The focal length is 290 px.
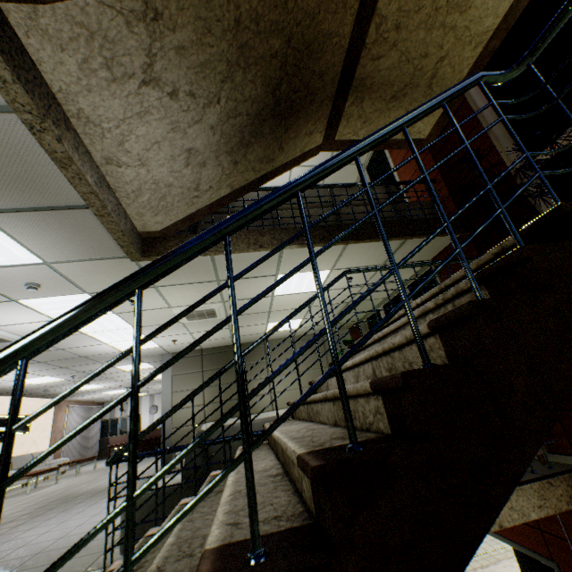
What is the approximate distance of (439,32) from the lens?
3510 mm

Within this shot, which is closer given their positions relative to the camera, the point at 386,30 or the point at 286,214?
the point at 386,30

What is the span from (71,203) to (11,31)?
4.42ft

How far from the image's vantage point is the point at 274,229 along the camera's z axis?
4043mm

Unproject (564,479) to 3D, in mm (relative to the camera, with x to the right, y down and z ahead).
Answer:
(3076, 2138, 3160)

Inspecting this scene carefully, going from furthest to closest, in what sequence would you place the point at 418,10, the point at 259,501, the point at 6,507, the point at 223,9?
the point at 6,507 > the point at 418,10 > the point at 223,9 > the point at 259,501

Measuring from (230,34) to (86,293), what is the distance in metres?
4.07

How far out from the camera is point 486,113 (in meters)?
4.09

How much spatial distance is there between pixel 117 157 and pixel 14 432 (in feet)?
8.51

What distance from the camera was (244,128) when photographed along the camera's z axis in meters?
3.33

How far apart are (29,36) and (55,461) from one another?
16.3 m

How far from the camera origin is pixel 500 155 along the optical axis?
12.8ft

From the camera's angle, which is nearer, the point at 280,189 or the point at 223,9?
the point at 280,189

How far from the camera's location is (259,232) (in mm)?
3992

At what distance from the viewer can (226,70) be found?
2.65 meters

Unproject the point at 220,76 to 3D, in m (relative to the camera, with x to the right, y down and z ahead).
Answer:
(-0.61, -1.95, 2.66)

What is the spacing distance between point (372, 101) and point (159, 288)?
4.37m

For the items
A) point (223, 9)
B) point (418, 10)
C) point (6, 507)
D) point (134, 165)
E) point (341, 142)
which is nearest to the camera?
point (223, 9)

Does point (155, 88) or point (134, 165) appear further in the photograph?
point (134, 165)

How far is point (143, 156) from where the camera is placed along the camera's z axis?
2.76 metres

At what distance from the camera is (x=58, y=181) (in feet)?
8.20

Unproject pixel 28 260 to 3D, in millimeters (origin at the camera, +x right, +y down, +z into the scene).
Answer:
(-3118, -308, 3459)

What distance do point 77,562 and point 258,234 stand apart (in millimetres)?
4270
